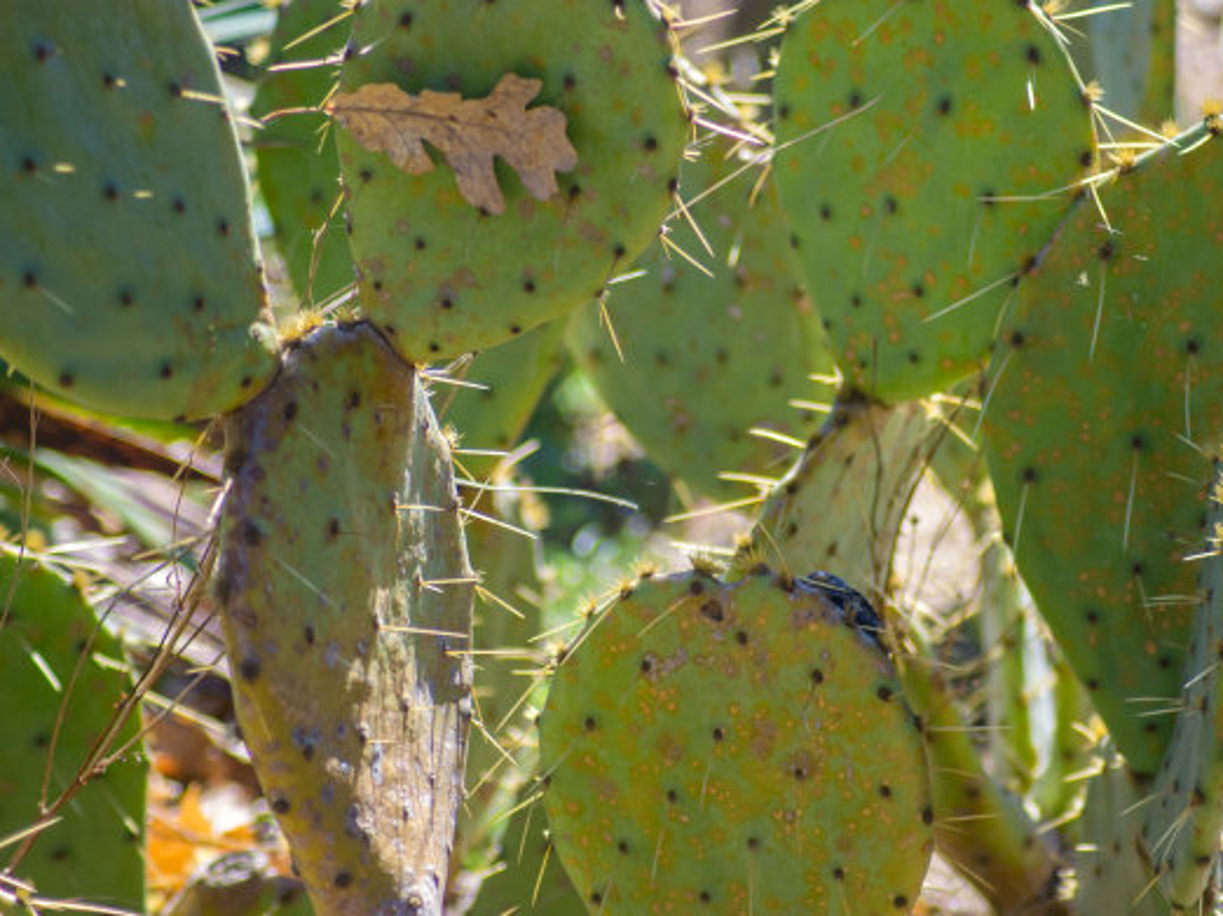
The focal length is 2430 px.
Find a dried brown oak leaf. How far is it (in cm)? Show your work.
Position in the image: (465, 134)
Edges: (329, 108), (575, 155)
Size in the image = √((575 - 329)² + (155 - 108)²) = 250 px
True size ≈ 8.5 cm
Depth = focal length · true size / size in the image = 2430 · 8.5 / 250 = 82.6 cm
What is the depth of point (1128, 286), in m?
0.896
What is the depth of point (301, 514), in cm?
79.3
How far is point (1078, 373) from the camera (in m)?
0.897
